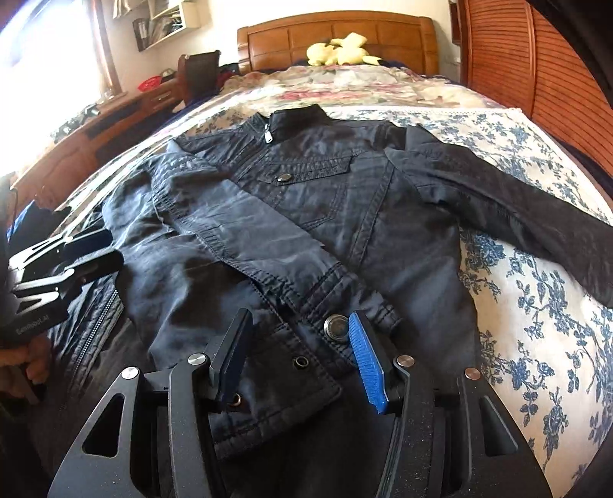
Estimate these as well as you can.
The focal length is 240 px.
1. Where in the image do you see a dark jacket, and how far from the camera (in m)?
(307, 199), 0.220 m
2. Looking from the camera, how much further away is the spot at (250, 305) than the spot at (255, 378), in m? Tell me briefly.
Around 0.036 m, I think.
